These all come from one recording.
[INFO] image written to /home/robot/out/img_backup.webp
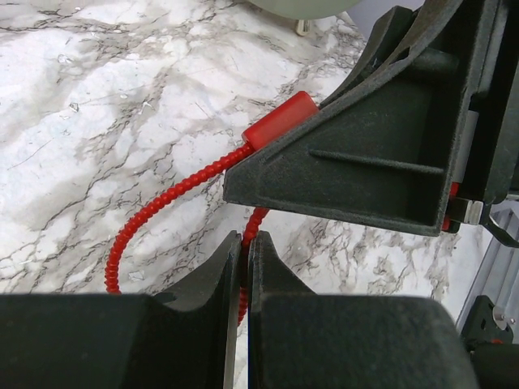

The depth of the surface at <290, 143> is 117 millimetres.
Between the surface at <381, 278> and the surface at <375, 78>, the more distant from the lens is the surface at <381, 278>.
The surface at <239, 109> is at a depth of 337 millimetres.
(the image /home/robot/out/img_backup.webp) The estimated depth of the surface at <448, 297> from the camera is 402 millimetres.
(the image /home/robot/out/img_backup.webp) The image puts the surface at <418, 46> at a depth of 109 millimetres.
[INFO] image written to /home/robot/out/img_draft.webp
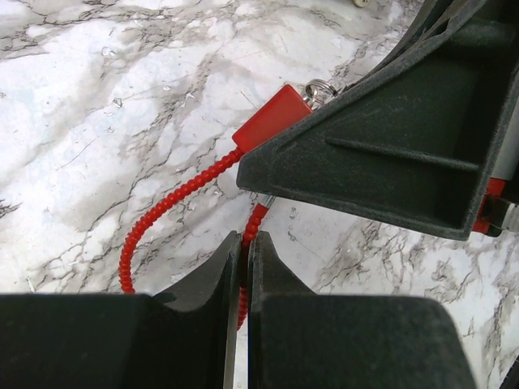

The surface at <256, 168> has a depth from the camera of 117 millimetres.
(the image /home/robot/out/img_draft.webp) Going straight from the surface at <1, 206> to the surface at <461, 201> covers 255 millimetres.
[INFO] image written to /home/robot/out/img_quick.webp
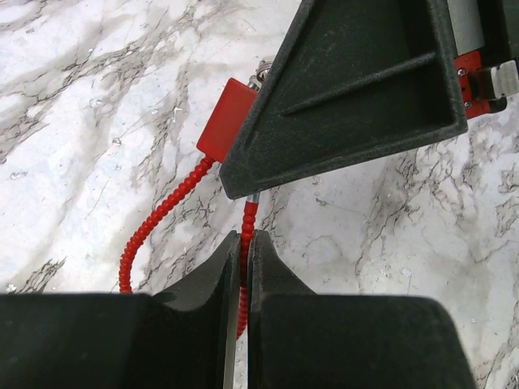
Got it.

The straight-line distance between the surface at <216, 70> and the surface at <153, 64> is 59 millimetres.
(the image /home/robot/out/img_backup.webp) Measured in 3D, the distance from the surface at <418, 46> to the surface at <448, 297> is 389 millimetres.
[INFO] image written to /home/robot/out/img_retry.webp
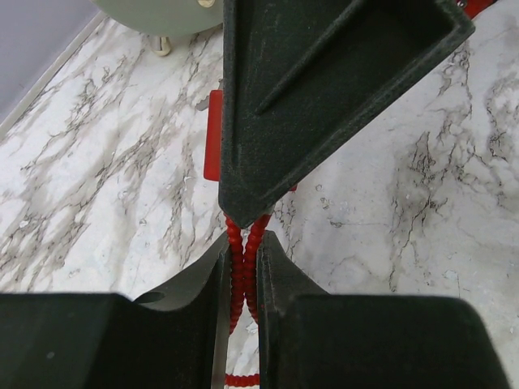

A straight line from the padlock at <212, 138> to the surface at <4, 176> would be 407 millimetres long.
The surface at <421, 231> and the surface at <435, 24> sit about 184 millimetres from each other.
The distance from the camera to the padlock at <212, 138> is 109 millimetres.
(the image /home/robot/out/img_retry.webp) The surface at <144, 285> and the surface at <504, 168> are 298 millimetres apart.
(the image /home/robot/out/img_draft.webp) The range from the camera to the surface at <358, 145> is 109 millimetres.
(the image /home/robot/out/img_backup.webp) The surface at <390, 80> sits 119 millimetres from the camera.
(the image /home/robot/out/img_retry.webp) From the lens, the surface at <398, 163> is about 257 millimetres away.
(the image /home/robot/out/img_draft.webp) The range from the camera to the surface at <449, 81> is 104 millimetres.
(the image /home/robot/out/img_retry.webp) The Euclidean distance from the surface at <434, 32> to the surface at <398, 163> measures 193 millimetres.
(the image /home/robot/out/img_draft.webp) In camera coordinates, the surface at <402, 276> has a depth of 305 millimetres.
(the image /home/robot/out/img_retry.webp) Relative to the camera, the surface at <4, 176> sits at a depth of 385 millimetres.
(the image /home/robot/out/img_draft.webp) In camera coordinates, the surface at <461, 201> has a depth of 103 millimetres.
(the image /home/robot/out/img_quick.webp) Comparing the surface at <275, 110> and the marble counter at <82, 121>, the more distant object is the marble counter at <82, 121>.
